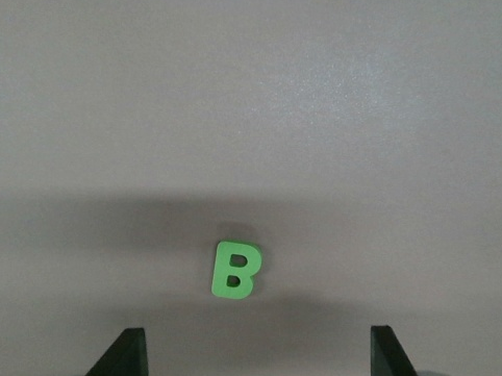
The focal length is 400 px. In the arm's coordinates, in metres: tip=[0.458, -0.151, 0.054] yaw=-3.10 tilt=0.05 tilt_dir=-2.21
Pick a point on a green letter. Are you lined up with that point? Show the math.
Green letter: at (237, 264)
Going straight down, the gripper lands at: (261, 286)
Offset right in the image ≈ -0.012 m
Offset up in the image ≈ 0.014 m
Image right, in the arm's axes = (cos(yaw), sin(yaw)) = (cos(-3.10), sin(-3.10)) = (-0.999, -0.042)
Image up, in the arm's axes = (-sin(yaw), cos(yaw)) = (0.042, -0.999)
Move = offset right × image right + offset up × image up = -0.012 × (-0.999, -0.042) + 0.014 × (0.042, -0.999) = (0.013, -0.013) m
Goal = tip + move = (0.458, -0.151) + (0.013, -0.013) = (0.471, -0.164) m
Length of the move = √(0.013² + (-0.013)²) = 0.018 m
Lined up (within 0.02 m)? 0.018 < 0.02, so yes
